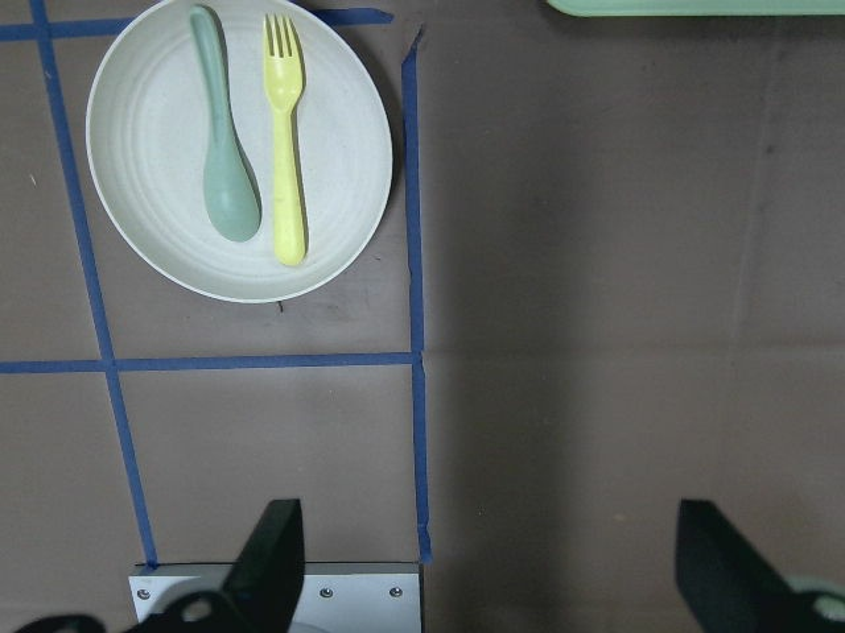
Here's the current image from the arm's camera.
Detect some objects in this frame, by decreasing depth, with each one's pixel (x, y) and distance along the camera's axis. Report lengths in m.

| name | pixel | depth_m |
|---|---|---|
| white metal plate | [336, 598] | 0.534 |
| green spoon | [231, 201] | 0.432 |
| white plate | [147, 123] | 0.422 |
| yellow fork | [283, 57] | 0.402 |

